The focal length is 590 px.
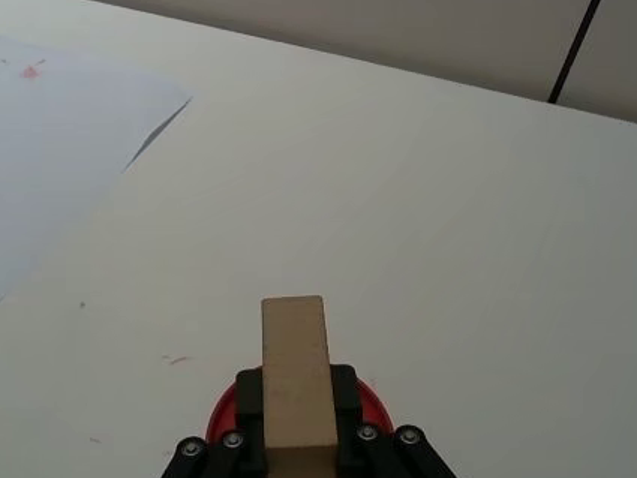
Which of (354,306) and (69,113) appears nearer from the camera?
(354,306)

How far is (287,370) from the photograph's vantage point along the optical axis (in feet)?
0.535

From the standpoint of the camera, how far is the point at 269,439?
15.2 centimetres

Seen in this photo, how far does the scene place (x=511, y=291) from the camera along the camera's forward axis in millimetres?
262

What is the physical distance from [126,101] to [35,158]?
0.204 feet

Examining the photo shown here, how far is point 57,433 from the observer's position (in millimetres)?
202

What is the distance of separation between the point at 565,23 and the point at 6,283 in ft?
1.010

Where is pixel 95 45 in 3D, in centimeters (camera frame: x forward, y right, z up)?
(36.3, -14.1, 12.3)

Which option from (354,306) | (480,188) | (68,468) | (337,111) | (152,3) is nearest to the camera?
(68,468)

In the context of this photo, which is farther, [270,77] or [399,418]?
[270,77]

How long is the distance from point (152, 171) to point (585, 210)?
0.215 meters

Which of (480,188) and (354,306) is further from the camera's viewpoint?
(480,188)

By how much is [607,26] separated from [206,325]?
0.849 feet

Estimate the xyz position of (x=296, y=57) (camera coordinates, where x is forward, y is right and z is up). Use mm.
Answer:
(365, -14, 113)

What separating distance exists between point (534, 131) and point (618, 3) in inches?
2.89

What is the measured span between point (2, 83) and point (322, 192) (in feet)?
0.662

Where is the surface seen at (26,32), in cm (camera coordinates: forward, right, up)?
(36.8, -18.9, 13.4)

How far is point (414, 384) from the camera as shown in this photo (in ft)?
0.748

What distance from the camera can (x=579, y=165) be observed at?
316mm

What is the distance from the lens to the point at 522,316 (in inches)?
9.97

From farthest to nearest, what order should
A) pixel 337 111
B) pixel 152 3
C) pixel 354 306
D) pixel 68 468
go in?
1. pixel 152 3
2. pixel 337 111
3. pixel 354 306
4. pixel 68 468

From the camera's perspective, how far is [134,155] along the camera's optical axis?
301mm

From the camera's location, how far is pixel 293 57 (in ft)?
1.198
